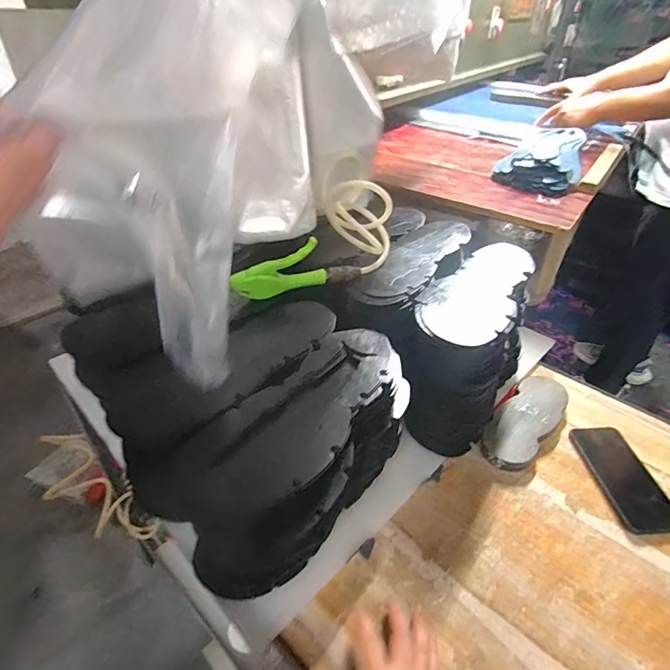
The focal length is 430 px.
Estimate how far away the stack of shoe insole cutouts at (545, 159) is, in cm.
94.0
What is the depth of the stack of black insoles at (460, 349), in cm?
64.4
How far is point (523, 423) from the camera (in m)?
0.646
